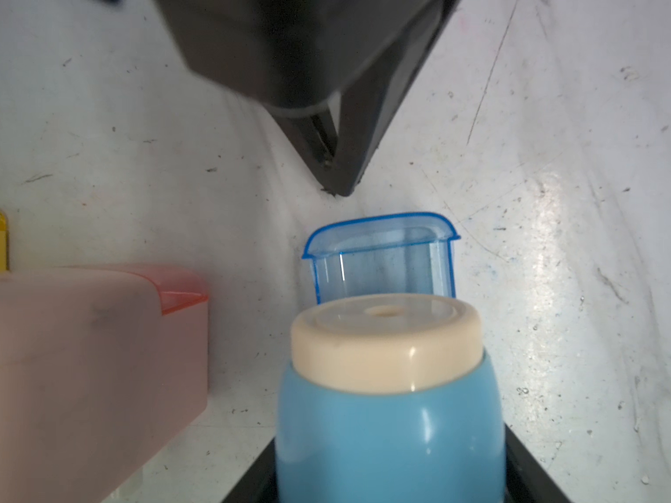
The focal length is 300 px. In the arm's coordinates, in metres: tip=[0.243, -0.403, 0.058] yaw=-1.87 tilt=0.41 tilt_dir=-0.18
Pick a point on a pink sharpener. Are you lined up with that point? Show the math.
Pink sharpener: at (61, 365)
Where the gripper would land: (382, 374)
Offset right in the image ≈ -0.082 m
Offset up in the image ≈ 0.027 m
Image right, in the arm's axes = (cos(yaw), sin(yaw)) = (cos(-1.87), sin(-1.87)) = (-0.295, -0.956)
Image up, in the arm's axes = (-sin(yaw), cos(yaw)) = (0.956, -0.295)
Move = offset right × image right + offset up × image up = -0.082 × (-0.295, -0.956) + 0.027 × (0.956, -0.295) = (0.050, 0.070) m
Goal = tip + move = (0.243, -0.403) + (0.050, 0.070) = (0.293, -0.333) m
Length of the move = √(0.050² + 0.070²) = 0.086 m
Lined up (within 0.02 m)? 0.086 ≥ 0.02, so no
